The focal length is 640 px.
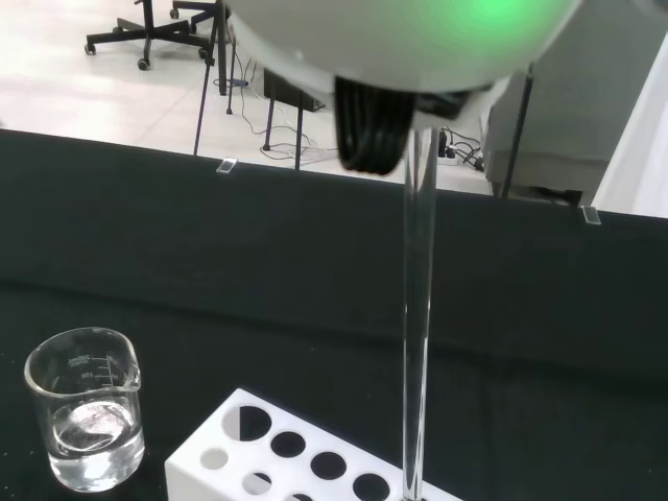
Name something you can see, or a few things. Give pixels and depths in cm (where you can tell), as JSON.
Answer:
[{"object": "pale floor", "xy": [94, 94], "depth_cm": 296.6}, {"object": "glass rod", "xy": [419, 344]}]

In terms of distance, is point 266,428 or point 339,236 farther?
point 339,236

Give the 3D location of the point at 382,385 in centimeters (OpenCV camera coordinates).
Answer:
(4.0, 11.8, 56.1)

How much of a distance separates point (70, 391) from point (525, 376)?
386mm

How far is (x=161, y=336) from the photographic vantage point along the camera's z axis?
591 millimetres

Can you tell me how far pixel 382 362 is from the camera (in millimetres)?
586

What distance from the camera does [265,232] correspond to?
75.7cm

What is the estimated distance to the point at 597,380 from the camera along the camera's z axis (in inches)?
23.28

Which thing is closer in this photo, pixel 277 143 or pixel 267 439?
pixel 267 439

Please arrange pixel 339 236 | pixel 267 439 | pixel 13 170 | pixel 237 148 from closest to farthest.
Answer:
pixel 267 439
pixel 339 236
pixel 13 170
pixel 237 148

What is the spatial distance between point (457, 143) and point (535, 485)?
250.2cm

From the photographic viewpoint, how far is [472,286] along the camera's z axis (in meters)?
0.699

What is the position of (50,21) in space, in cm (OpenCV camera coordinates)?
(-170.8, -137.6, 383.9)

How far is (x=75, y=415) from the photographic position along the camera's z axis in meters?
0.409

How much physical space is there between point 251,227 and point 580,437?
0.424m

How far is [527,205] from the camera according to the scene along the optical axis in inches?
34.18

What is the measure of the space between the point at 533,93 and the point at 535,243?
58.13 inches

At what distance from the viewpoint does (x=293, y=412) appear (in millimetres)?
527
